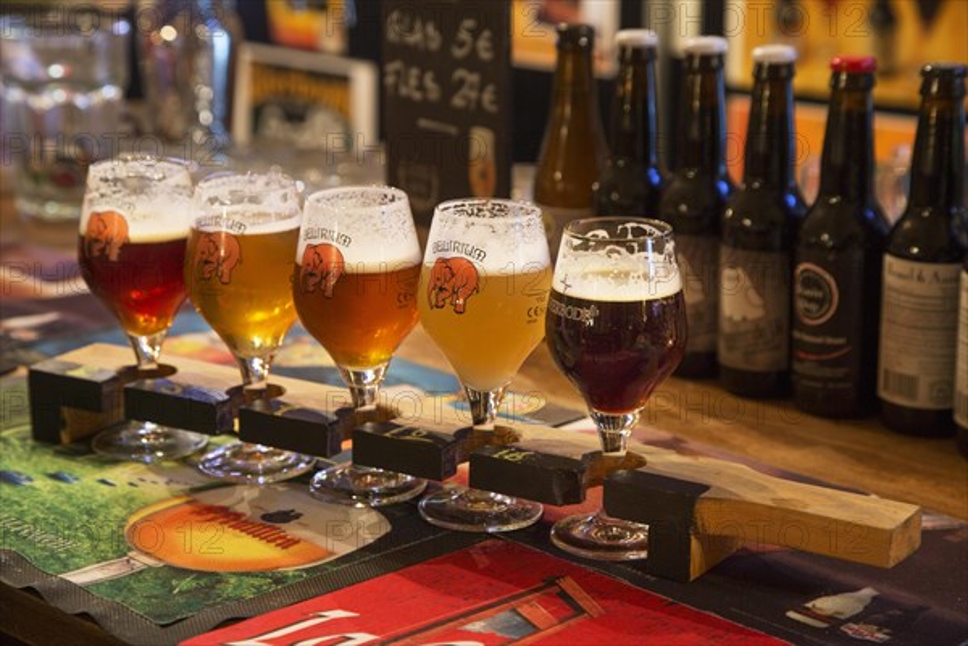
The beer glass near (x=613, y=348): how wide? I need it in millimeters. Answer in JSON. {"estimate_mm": 66}
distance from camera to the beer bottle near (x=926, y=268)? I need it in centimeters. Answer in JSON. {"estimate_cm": 123.5}
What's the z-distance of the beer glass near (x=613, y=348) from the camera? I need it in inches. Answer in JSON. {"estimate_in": 42.6}
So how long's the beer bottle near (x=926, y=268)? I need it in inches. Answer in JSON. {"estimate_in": 8.0}
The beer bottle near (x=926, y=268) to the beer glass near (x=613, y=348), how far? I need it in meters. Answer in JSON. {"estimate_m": 0.240}
